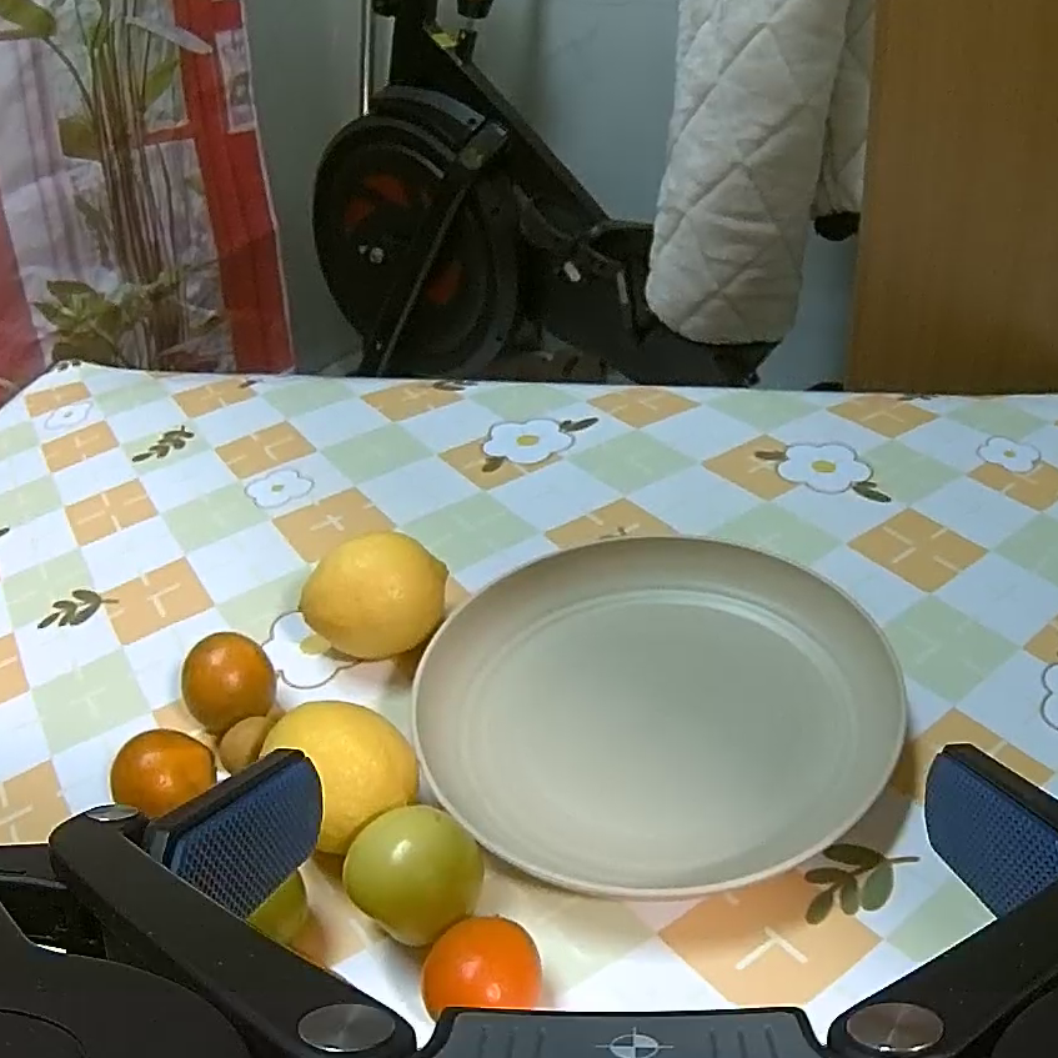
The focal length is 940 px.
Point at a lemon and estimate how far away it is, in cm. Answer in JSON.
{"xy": [370, 596], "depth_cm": 39.1}
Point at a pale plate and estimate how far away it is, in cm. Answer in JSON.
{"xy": [641, 713], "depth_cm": 38.1}
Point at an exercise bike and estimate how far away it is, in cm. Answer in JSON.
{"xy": [461, 246], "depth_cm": 134.9}
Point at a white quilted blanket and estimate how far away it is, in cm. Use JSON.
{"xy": [766, 139], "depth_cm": 81.7}
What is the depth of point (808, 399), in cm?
60.6
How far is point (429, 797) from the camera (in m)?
0.345
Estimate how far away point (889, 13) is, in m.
0.591
